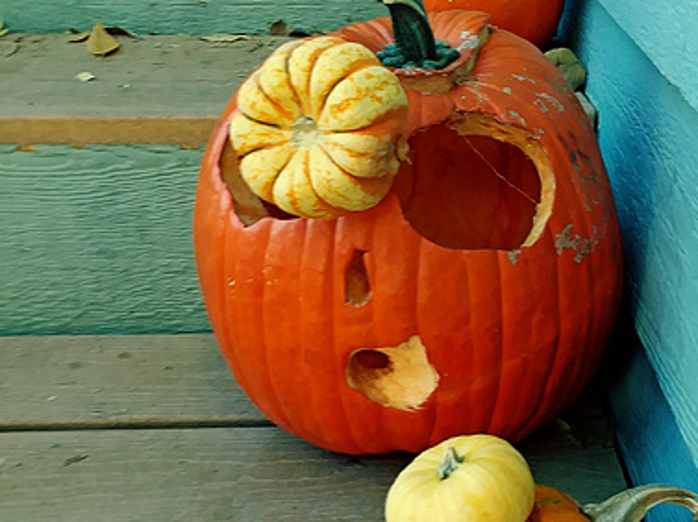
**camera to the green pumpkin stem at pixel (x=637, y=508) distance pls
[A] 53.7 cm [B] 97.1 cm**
B

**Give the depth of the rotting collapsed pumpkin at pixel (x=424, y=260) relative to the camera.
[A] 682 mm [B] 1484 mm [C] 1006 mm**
C

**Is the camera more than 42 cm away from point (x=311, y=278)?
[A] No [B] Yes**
B

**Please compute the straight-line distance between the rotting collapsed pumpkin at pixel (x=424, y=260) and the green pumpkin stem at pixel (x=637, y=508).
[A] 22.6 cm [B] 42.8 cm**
A

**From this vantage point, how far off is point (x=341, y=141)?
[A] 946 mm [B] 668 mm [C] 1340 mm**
A

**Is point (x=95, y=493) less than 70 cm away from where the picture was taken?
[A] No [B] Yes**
A

